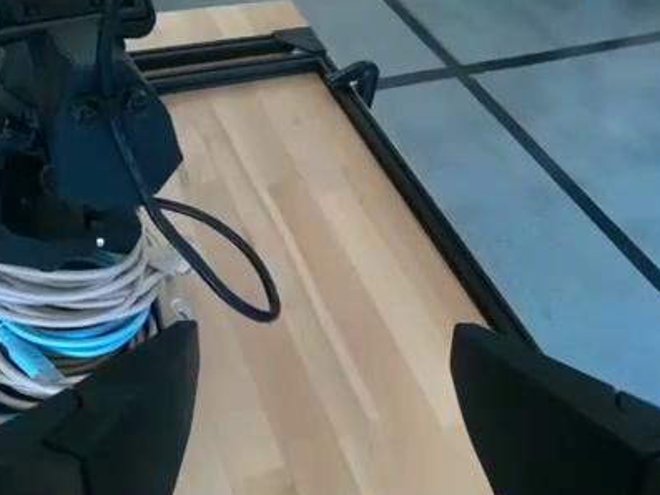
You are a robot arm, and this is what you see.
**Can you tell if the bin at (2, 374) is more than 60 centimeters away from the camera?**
no

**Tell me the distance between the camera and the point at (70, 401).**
6.8 centimeters

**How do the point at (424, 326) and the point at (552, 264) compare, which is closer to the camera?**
the point at (424, 326)

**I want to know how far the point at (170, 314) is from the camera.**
49.3 centimeters

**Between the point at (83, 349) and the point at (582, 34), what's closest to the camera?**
the point at (83, 349)

